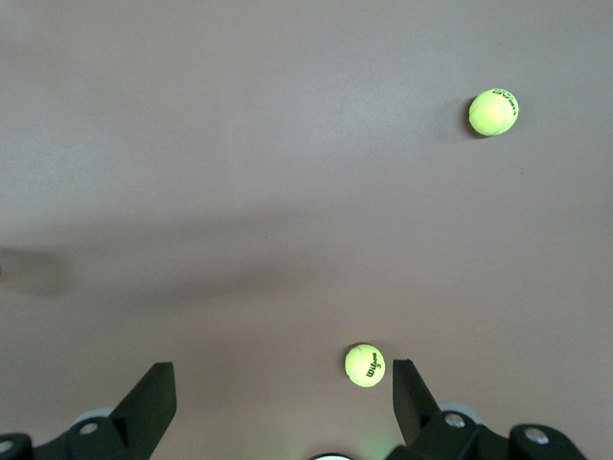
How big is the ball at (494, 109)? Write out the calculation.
Physical size ≈ 6.7 cm
Edge pixels: (494, 88), (494, 135)
Size in the image = 135 - 88 = 47 px
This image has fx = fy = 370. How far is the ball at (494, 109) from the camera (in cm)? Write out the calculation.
Distance = focal length · physical size / size in the image = 370 · 6.7 / 47 = 52.7 cm
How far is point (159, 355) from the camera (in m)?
0.666
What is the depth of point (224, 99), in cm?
57.7
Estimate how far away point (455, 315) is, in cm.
65.3
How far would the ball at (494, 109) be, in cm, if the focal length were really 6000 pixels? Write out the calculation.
Distance = focal length · physical size / size in the image = 6000 · 6.7 / 47 = 855.3 cm
